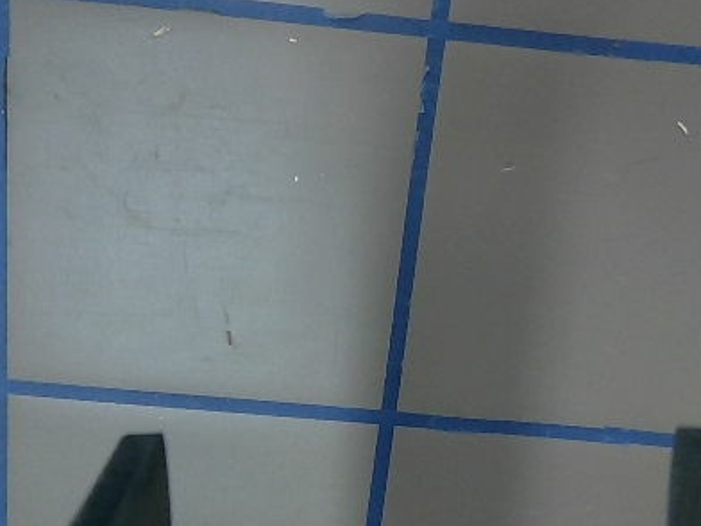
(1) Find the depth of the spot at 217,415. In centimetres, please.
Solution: Close to 52.3 centimetres.
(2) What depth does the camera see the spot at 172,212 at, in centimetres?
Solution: Maybe 48.5 centimetres.
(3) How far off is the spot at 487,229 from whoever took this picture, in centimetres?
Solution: Estimated at 49.2 centimetres.
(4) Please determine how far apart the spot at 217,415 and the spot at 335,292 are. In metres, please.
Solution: It's about 0.109 metres.
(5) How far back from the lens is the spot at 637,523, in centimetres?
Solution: Approximately 55.0 centimetres.
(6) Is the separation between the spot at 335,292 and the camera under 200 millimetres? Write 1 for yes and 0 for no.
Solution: 0
